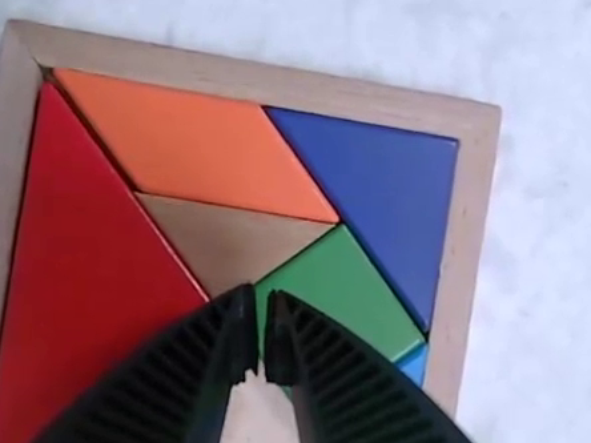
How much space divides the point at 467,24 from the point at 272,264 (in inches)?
3.05

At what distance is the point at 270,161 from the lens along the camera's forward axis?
0.469ft

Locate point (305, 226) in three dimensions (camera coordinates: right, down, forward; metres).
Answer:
(0.002, 0.001, 0.143)

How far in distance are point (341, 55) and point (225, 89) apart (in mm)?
31

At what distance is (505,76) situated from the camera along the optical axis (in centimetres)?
15.4

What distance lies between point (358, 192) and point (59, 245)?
7.2cm

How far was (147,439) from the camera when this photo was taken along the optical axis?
89 millimetres

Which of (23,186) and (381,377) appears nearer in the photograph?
(381,377)

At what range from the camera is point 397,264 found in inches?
5.68

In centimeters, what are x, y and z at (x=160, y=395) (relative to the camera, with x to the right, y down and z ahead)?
(-2.2, 2.9, 10.0)

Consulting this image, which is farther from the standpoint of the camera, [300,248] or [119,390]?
[300,248]

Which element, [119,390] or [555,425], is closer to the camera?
[119,390]

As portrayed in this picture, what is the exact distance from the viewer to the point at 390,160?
0.474ft

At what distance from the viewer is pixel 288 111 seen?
0.471 feet

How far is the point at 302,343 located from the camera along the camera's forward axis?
0.371ft

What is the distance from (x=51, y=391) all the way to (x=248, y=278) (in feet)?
0.176

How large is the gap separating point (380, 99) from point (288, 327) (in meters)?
0.061

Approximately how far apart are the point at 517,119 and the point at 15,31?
124 millimetres

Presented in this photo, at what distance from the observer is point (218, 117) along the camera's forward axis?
143 mm

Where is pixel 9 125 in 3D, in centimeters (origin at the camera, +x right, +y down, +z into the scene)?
(-6.8, -2.3, 14.2)

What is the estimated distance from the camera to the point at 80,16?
15.0 centimetres
